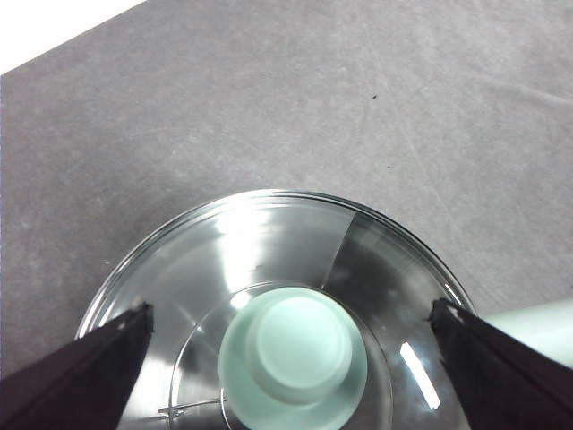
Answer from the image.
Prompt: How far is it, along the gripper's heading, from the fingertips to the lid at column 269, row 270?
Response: Roughly 8.1 centimetres.

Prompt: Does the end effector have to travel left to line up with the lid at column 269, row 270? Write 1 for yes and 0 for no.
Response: 1

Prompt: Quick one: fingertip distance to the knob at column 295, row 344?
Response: Roughly 1.1 centimetres.

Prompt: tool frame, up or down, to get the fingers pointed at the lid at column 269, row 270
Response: Down.

